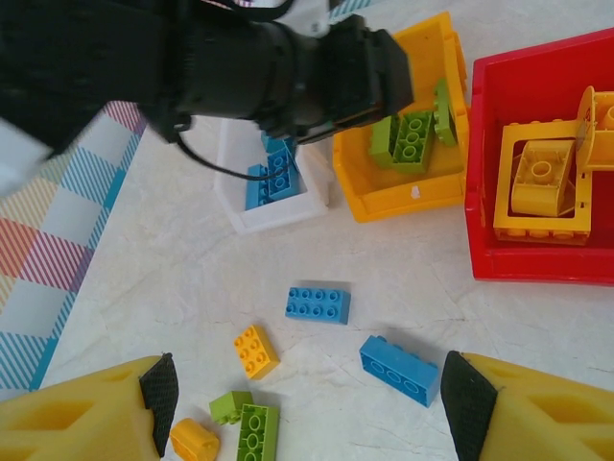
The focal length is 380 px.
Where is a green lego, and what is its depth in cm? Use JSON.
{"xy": [226, 407], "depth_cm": 37.4}
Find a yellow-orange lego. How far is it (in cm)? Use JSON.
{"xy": [254, 350], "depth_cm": 39.4}
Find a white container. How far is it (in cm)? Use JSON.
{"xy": [242, 149], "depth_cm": 48.8}
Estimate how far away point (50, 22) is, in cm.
13.0
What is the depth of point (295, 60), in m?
0.218
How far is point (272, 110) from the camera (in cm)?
22.9
